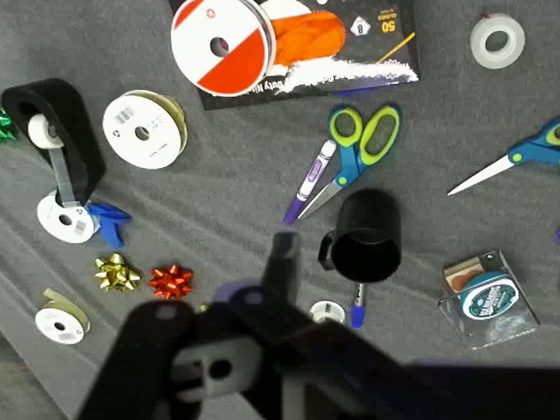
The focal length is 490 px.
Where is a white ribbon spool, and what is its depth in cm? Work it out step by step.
Location: (496, 23)
Opposite edges: (470, 41), (524, 41)
Span in pixels = 524 − 470 = 54 px
Real span ≈ 5.7 cm
Distance from the camera = focal length × real span ÷ span in pixels = 490 × 5.7 ÷ 54 = 51.7 cm
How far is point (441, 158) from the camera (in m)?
0.618
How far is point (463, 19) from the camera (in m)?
0.530
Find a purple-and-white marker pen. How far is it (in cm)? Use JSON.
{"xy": [330, 146], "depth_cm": 61.7}
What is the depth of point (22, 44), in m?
0.608
